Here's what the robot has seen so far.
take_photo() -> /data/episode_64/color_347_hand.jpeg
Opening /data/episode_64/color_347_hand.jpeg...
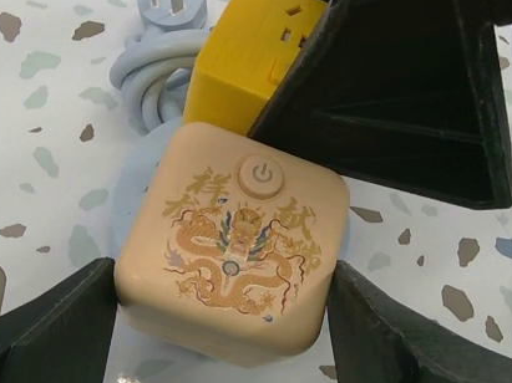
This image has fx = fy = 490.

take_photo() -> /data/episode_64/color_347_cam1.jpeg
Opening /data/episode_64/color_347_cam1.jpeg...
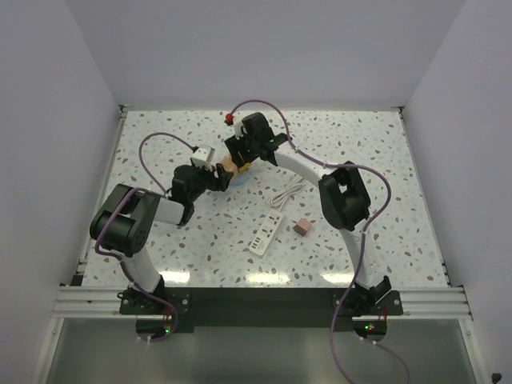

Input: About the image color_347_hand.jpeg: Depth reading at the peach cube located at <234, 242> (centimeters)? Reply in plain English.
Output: About 12.9 cm from the camera.
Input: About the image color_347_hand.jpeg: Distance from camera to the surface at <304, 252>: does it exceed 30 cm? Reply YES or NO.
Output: NO
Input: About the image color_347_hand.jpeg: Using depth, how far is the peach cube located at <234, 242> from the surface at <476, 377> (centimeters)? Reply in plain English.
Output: Close to 7.4 cm.
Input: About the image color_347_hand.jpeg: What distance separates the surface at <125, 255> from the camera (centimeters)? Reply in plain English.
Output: 12.3 cm or so.
